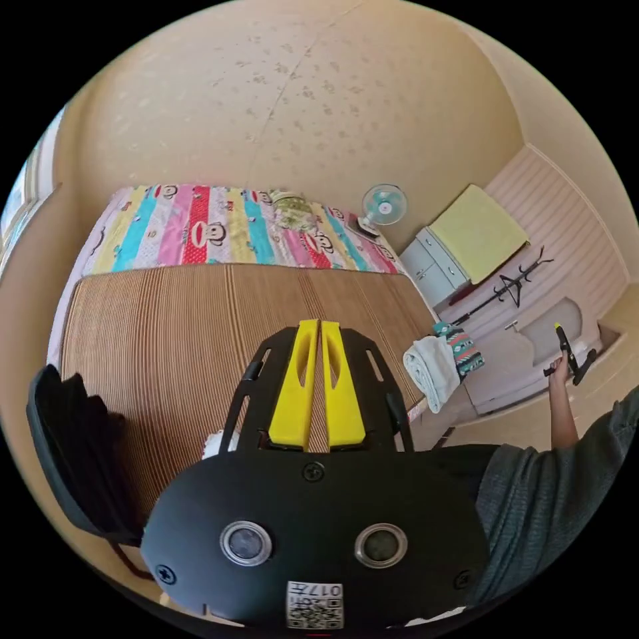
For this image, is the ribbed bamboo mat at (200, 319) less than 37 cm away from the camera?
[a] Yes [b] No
b
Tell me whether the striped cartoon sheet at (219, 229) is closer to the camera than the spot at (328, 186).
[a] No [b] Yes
b
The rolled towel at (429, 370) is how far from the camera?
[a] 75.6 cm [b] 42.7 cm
a
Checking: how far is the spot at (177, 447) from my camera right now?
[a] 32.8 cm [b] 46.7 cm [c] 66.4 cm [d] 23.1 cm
a
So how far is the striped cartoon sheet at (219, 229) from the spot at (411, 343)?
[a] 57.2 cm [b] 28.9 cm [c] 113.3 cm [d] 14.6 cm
c
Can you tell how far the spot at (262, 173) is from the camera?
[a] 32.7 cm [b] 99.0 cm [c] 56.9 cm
b
